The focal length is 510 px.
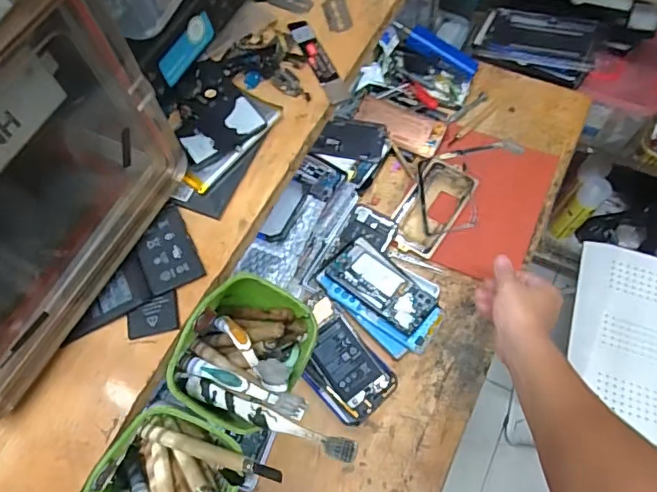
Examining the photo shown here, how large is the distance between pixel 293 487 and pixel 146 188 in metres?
0.47

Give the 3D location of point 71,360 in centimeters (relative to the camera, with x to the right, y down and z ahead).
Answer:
(-16.9, 7.5, 33.4)

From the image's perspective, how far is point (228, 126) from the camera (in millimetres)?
385

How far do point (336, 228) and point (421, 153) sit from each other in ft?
0.62

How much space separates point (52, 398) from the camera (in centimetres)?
32.5

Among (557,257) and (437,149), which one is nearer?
(437,149)

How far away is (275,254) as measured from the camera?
2.073 ft

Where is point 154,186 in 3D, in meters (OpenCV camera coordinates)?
(-0.118, -0.040, 0.344)

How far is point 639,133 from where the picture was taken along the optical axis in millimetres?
944

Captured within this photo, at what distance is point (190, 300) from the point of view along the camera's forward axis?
34.6cm

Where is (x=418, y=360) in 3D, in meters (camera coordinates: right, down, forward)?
(0.125, 0.159, 0.703)

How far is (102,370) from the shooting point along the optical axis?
0.33 meters

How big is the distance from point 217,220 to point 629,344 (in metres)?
0.92

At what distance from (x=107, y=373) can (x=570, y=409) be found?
359 millimetres

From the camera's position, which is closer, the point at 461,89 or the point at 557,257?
the point at 461,89

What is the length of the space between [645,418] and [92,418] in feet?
3.22

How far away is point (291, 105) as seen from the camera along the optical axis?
1.328 feet

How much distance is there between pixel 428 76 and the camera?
885 millimetres

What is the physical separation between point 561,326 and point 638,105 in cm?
43.1

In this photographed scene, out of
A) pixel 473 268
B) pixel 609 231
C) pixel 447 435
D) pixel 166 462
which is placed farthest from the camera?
pixel 609 231

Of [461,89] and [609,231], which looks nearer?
[461,89]

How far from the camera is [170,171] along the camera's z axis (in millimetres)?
353

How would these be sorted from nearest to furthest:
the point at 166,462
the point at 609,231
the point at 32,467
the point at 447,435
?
1. the point at 32,467
2. the point at 166,462
3. the point at 447,435
4. the point at 609,231
